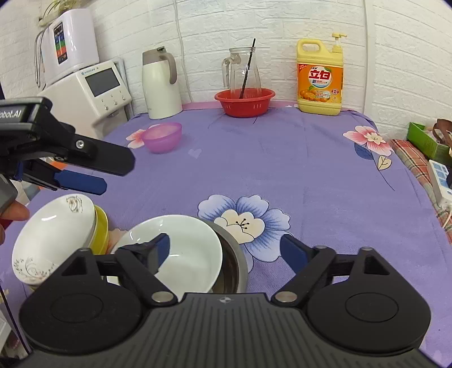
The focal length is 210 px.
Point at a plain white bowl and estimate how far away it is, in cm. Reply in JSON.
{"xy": [186, 252], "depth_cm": 21.2}
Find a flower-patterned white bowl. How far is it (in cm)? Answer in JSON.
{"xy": [51, 235], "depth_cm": 24.7}
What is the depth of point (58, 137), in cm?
7.8
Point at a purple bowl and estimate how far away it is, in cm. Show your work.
Pixel: (162, 137)
Edge pixels: (143, 142), (182, 133)
Size in the image = sqrt((182 - 143)**2 + (142 - 133)**2) = 40 px
Real size ~ 8.8 cm
Depth = focal length * real size / size in the image = 210 * 8.8 / 40 = 46.2 cm
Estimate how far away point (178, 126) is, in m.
0.476
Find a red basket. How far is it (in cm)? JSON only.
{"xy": [244, 102], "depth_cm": 54.7}
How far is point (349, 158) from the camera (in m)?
0.357
